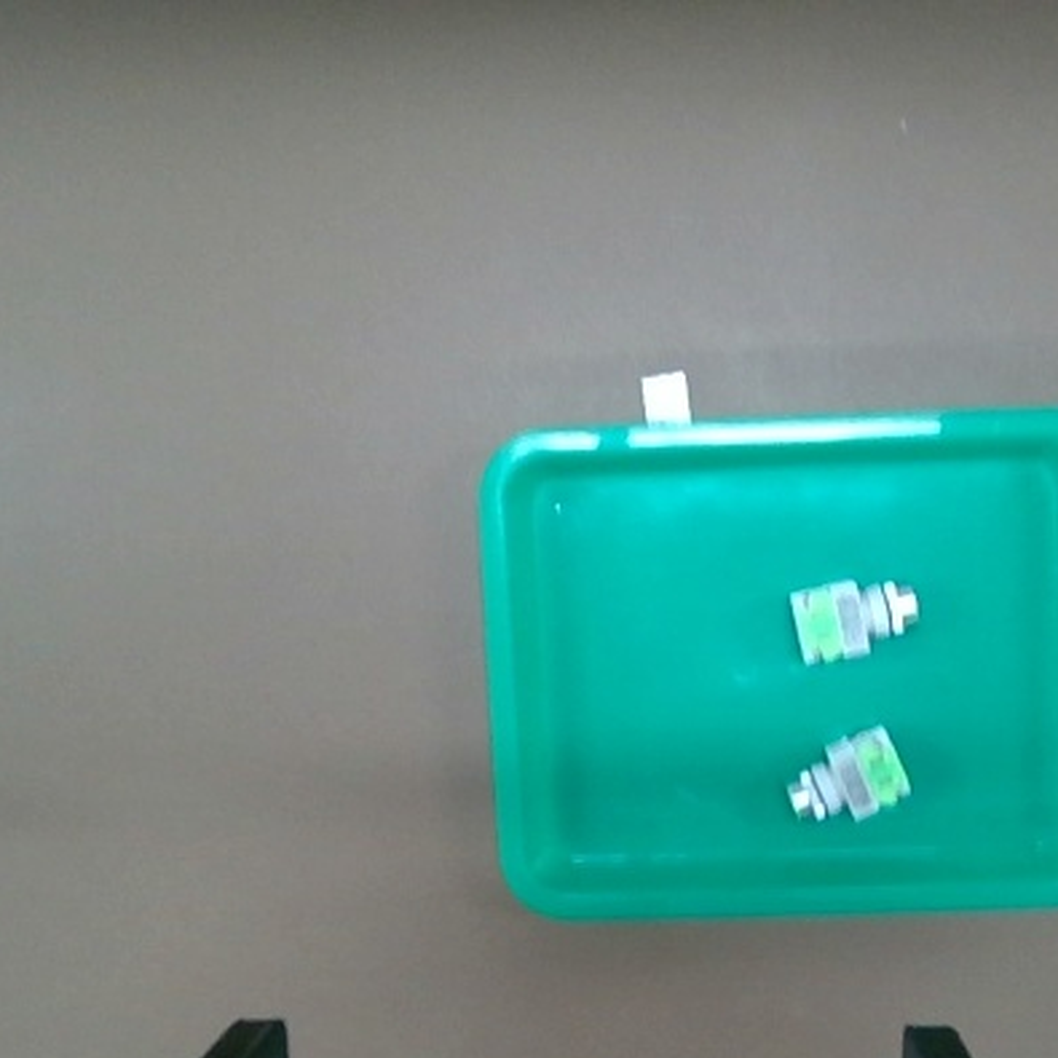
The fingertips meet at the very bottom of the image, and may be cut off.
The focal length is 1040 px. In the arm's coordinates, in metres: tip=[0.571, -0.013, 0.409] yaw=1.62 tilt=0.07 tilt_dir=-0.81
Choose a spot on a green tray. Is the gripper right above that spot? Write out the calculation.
Green tray: at (660, 711)
Spot straight below the gripper: (684, 668)
Gap right in the image ~ -0.014 m
Gap up in the image ~ -0.023 m
Image right, in the arm's axes = (cos(yaw), sin(yaw)) = (cos(1.62), sin(1.62)) = (-0.049, 0.999)
Image up, in the arm's axes = (-sin(yaw), cos(yaw)) = (-0.999, -0.049)
Move = gap right * image right + gap up * image up = -0.014 * (-0.049, 0.999) + (-0.023) * (-0.999, -0.049) = (0.024, -0.013) m
Goal = tip + move = (0.571, -0.013) + (0.024, -0.013) = (0.595, -0.026) m
Distance to move = sqrt(0.024**2 + (-0.013)**2) = 0.027 m
Lined up (within 0.02 m)? 0.027 >= 0.02, so no
